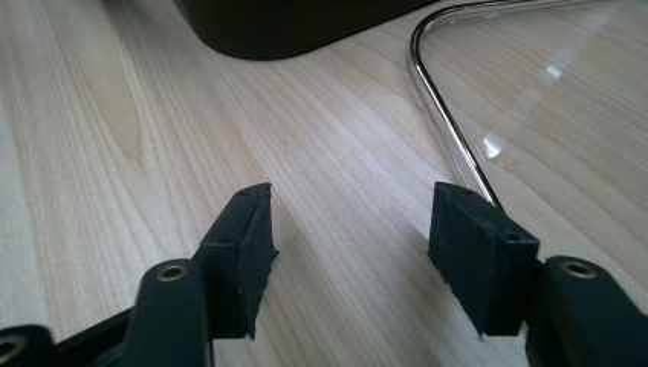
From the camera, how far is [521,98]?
0.464ft

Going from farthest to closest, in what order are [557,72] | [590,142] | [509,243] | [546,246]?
[557,72], [590,142], [546,246], [509,243]

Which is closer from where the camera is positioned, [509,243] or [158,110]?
[509,243]

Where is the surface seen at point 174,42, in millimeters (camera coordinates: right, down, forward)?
(-74, -70, 164)

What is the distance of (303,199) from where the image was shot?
0.117 meters

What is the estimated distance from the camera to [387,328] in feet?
0.313

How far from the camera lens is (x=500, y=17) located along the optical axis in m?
0.172

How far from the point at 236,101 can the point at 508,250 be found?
0.118m

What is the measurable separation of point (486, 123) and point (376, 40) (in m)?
0.067

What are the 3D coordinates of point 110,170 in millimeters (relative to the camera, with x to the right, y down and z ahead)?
(-80, -5, 124)

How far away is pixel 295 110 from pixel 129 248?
80 mm

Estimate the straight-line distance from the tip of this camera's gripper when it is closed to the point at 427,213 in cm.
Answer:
2.7

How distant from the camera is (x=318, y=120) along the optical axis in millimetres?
137

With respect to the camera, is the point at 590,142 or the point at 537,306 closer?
the point at 537,306

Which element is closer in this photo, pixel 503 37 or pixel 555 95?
pixel 555 95

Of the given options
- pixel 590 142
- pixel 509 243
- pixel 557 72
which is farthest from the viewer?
pixel 557 72

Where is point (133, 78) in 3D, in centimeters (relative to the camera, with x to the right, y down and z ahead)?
(-8.7, -4.8, 15.1)

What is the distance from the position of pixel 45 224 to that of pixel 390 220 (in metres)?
0.118

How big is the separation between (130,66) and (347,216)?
126mm

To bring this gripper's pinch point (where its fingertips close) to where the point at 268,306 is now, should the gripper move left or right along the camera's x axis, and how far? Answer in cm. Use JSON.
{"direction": "left", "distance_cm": 2.5}

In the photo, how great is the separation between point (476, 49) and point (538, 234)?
95 mm

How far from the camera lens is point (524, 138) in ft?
0.426

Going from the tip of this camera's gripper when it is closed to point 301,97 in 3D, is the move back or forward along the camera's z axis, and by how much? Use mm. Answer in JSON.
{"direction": "forward", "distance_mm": 31}

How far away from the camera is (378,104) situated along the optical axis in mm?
141

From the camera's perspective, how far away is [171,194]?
11.9 cm

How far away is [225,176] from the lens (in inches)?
4.83

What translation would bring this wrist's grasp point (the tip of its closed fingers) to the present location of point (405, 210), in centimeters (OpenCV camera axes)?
(2.0, 0.3, 0.2)
